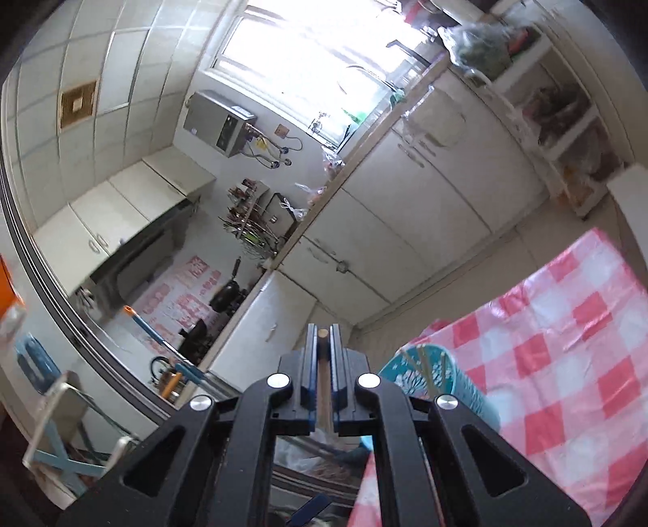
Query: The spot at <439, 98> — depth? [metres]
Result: Around 0.62 m.
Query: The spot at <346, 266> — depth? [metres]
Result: Around 1.39 m.
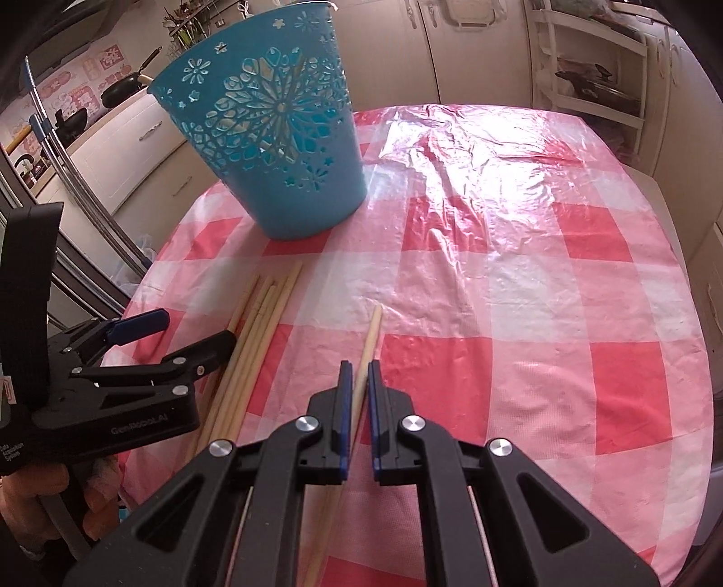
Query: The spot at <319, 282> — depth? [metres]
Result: Around 0.17 m.
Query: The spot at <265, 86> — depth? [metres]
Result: Around 0.10 m.
